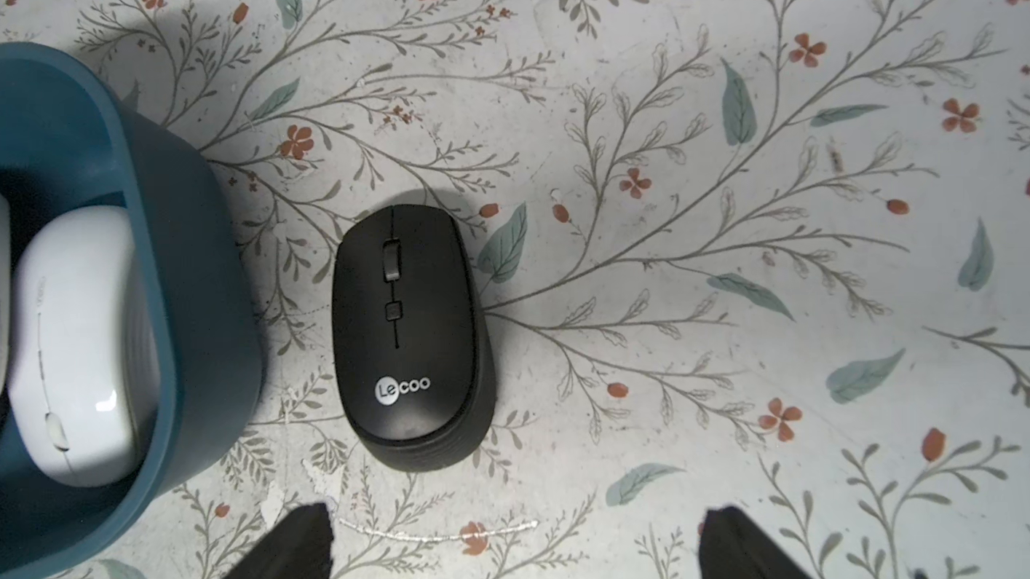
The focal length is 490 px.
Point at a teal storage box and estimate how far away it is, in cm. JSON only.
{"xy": [14, 117], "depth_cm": 19.5}
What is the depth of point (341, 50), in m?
0.230
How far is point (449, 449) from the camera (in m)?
0.183
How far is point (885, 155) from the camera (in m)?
0.197
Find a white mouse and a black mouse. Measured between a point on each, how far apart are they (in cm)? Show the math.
White mouse: at (83, 375), depth ~ 19.1 cm
Black mouse: at (413, 354), depth ~ 18.0 cm
Gap in the image plane ~ 13.2 cm
Depth gap = 19.1 - 18.0 = 1.1 cm
Total distance = sqrt(gap in the image plane**2 + depth gap**2) = sqrt(13.2**2 + 1.1**2) = 13.2 cm
